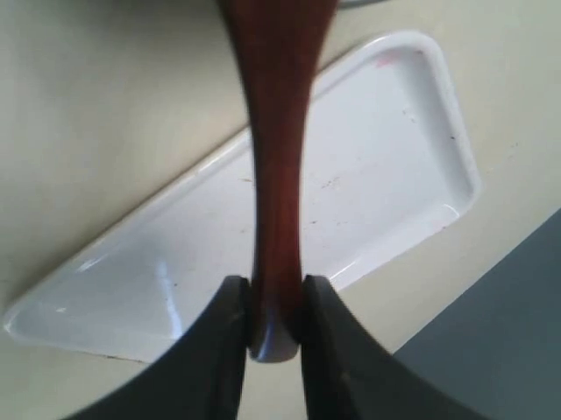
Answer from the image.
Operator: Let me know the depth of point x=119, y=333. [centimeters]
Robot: Approx. 28.0 cm
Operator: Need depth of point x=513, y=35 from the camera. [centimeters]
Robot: Approx. 20.6 cm
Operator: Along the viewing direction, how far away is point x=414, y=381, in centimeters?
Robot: Approx. 7.1 cm
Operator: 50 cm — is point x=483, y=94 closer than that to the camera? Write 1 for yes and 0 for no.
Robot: 1
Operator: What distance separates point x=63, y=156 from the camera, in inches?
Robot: Approx. 6.7 in
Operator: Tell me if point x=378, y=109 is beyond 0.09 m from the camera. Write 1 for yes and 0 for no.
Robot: 1
